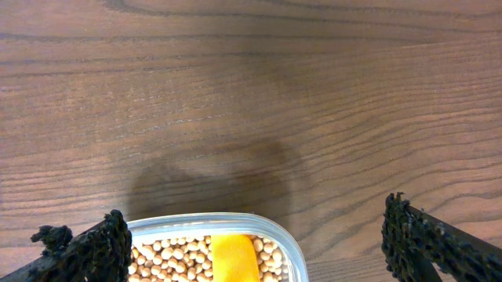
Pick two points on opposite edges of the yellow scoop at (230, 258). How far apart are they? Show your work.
Real size ≈ 2.8 cm
Edge pixels: (213, 258), (256, 258)
Size in pixels = 256 - 213 = 43 px
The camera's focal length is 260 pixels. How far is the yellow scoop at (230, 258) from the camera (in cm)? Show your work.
Distance = focal length * real size / size in pixels = 260 * 2.8 / 43 = 16.9 cm
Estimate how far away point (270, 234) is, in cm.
16.2
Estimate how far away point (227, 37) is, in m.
0.229
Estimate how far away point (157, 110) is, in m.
0.225
